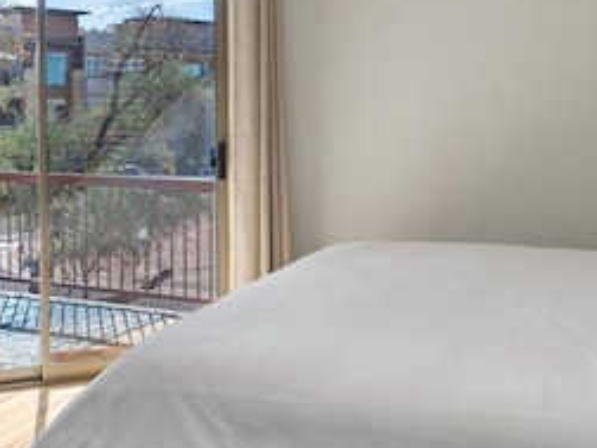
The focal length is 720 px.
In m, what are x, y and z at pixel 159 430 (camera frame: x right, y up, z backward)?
(-0.29, -0.41, -1.53)

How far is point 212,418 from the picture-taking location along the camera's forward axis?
59.3 inches

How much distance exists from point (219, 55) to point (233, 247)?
928mm

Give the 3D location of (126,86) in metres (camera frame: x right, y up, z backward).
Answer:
(-0.82, 0.66, -3.34)

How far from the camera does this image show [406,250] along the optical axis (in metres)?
2.77

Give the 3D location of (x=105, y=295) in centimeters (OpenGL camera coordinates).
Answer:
(-93, -33, -350)

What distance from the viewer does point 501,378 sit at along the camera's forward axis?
1498mm

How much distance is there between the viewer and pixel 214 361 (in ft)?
5.21

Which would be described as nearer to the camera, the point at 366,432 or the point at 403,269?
the point at 366,432

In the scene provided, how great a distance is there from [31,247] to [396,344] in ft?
7.41

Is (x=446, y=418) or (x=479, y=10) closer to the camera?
(x=446, y=418)

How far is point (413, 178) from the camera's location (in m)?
3.46

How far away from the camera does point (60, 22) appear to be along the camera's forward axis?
3174 mm

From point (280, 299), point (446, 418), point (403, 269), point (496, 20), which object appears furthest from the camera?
point (496, 20)

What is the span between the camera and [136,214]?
345cm

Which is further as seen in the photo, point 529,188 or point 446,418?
point 529,188

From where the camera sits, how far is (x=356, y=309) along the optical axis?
1.97 metres

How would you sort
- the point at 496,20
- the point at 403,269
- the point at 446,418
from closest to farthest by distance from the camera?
the point at 446,418 → the point at 403,269 → the point at 496,20

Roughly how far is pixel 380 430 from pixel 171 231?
7.48 ft

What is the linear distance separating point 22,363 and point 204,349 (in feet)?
7.17

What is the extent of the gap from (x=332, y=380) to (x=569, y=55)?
7.39 ft

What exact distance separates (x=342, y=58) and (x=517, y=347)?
2097 millimetres

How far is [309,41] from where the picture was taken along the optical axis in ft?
11.4
